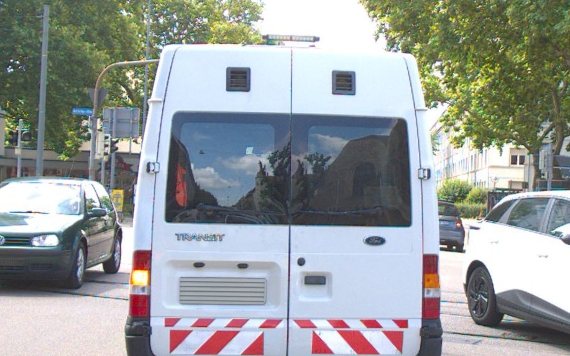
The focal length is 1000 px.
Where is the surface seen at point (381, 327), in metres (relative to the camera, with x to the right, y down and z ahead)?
(0.58, 0.85, 5.92)

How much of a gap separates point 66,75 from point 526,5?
92.9 feet

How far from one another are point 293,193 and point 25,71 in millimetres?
46861

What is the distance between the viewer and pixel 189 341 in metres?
5.85

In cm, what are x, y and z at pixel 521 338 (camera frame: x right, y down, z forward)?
(244, 158, 1024)

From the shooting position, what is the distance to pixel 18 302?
12.2m

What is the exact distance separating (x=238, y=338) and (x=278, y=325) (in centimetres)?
24

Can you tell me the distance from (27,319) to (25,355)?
2148 mm

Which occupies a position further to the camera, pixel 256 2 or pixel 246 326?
pixel 256 2

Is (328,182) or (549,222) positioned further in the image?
(549,222)

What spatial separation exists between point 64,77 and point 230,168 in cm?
4389

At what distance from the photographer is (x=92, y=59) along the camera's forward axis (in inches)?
1946

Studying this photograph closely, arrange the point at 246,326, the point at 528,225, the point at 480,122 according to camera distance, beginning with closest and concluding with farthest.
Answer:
the point at 246,326 < the point at 528,225 < the point at 480,122

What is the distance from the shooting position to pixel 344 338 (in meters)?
5.93

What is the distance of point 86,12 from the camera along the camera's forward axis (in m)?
56.3

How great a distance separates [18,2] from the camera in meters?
57.9

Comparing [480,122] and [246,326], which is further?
[480,122]

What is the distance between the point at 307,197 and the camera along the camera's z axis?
845 centimetres

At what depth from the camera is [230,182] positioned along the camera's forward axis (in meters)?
8.32

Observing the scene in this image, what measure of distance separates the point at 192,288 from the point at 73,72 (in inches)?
1831

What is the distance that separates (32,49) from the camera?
4801 cm

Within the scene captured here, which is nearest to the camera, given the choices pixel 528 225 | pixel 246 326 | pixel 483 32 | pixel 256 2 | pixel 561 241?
pixel 246 326

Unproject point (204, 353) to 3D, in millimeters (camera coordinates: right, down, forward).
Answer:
(-471, 974, 5885)
